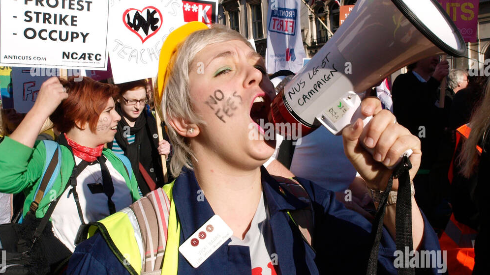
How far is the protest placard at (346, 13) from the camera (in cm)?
731.6
